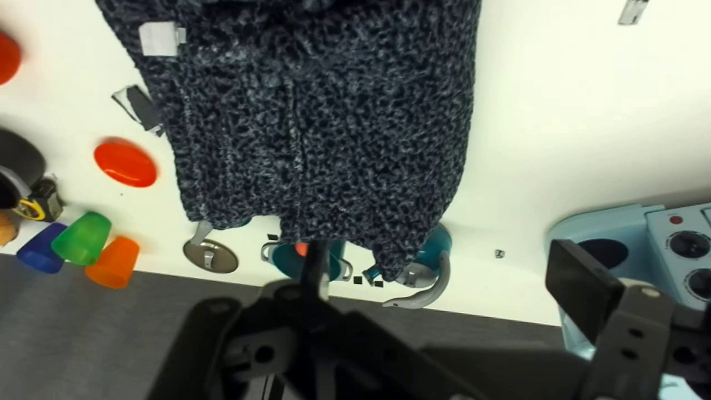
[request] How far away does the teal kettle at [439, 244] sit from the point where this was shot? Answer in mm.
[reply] around 639 millimeters
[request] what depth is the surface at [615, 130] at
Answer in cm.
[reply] around 48.7 centimeters
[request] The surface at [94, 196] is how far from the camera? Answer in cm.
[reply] around 78.3 centimeters
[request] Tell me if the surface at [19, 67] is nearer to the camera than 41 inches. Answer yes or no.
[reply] yes
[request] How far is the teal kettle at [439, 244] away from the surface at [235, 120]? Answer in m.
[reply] around 0.367 meters
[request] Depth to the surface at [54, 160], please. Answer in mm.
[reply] around 718 millimeters
